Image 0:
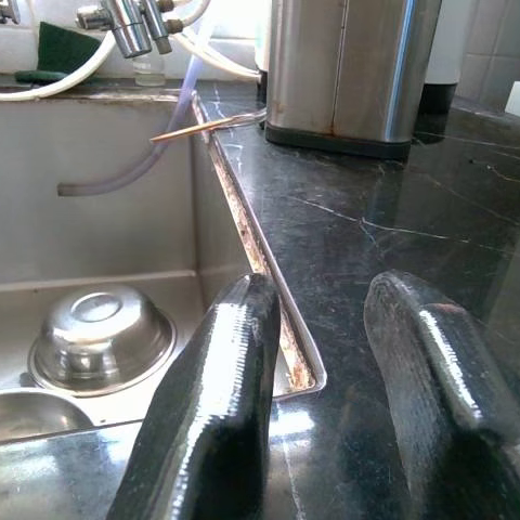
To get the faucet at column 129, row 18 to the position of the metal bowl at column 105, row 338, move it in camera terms 0.071 meters left, 0.249 meters down and 0.125 meters forward.
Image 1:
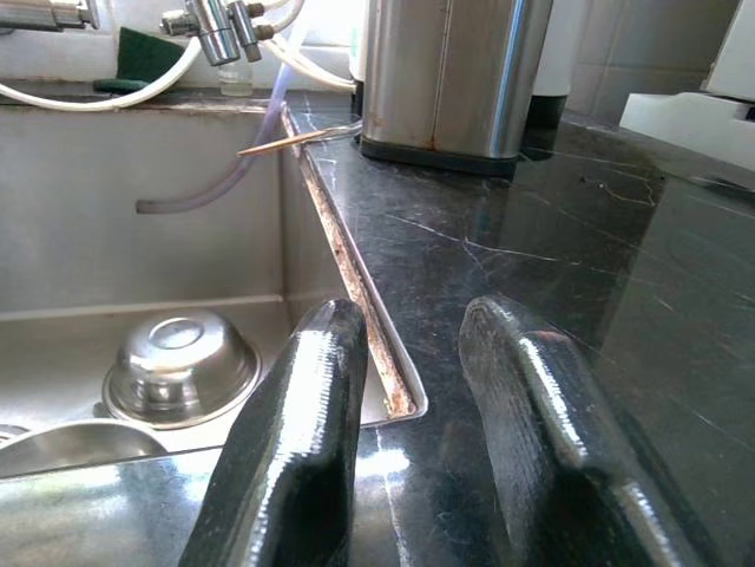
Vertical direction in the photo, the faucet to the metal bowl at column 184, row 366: down.
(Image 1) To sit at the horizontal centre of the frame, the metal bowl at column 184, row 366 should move right.
